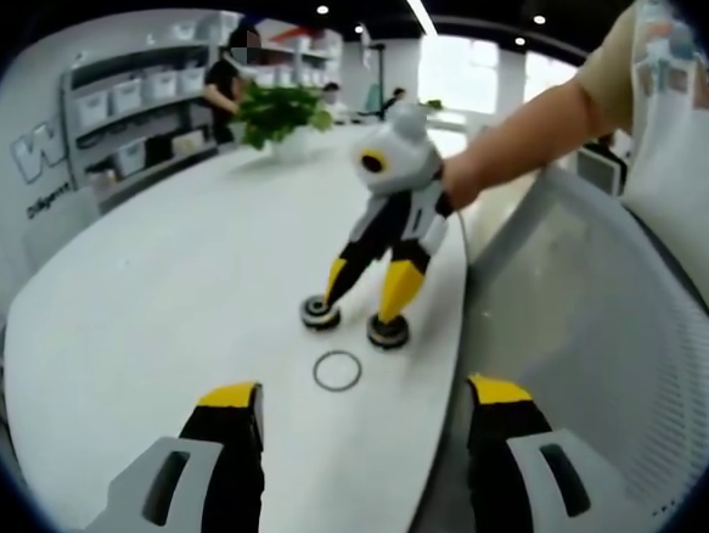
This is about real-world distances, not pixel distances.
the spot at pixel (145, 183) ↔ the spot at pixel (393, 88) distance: 4.17 m
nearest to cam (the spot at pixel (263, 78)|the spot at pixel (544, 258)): the spot at pixel (544, 258)
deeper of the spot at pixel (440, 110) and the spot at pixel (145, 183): the spot at pixel (440, 110)
